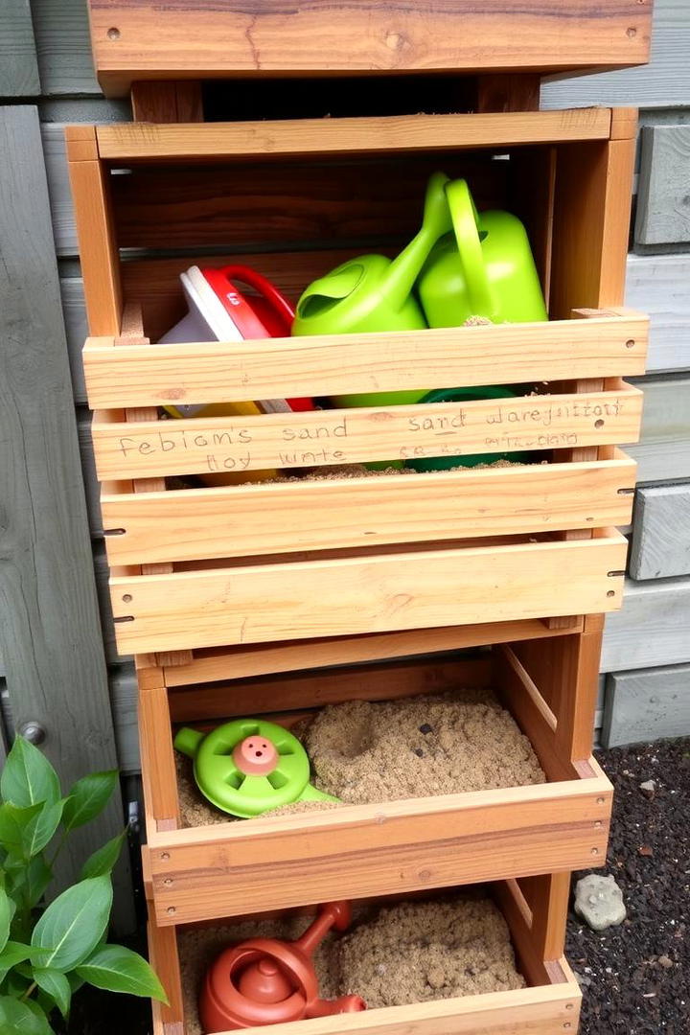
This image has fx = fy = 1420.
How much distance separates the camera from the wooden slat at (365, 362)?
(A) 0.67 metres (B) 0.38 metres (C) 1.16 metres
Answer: C
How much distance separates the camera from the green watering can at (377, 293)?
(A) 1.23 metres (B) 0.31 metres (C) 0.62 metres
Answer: A
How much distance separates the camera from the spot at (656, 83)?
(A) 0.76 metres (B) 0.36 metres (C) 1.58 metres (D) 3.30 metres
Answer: C
